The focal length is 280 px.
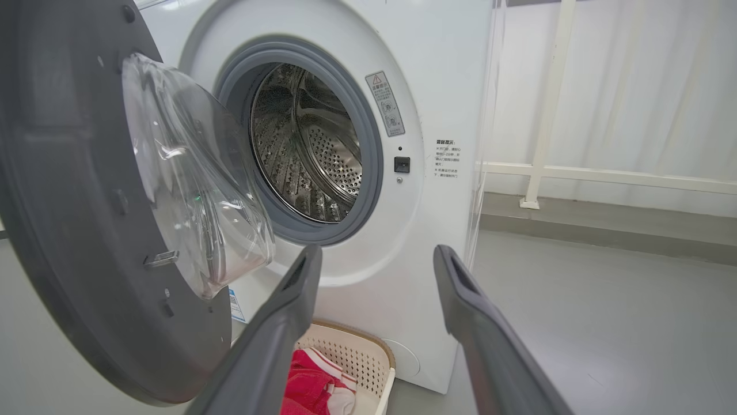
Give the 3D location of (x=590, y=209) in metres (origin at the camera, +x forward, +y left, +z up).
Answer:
(1.161, -0.957, -0.011)

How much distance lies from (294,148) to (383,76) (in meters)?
0.490

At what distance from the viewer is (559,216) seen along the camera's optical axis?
1.134 metres

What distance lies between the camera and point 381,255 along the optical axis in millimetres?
462

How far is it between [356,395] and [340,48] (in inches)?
23.27

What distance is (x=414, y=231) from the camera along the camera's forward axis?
0.402m

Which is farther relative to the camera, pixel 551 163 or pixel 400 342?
pixel 551 163

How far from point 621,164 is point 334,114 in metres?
1.066

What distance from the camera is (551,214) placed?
1139mm

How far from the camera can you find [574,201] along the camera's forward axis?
3.930 feet

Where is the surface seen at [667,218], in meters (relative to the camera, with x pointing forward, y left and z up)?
(1.052, -1.202, -0.047)

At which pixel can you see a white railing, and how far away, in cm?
(604, 174), 97.8 cm

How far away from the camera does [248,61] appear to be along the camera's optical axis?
417 mm

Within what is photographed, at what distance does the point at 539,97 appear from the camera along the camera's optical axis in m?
1.004

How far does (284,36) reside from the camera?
380 millimetres

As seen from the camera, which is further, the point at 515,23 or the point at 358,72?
the point at 515,23

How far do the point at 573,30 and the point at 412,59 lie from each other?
973 mm
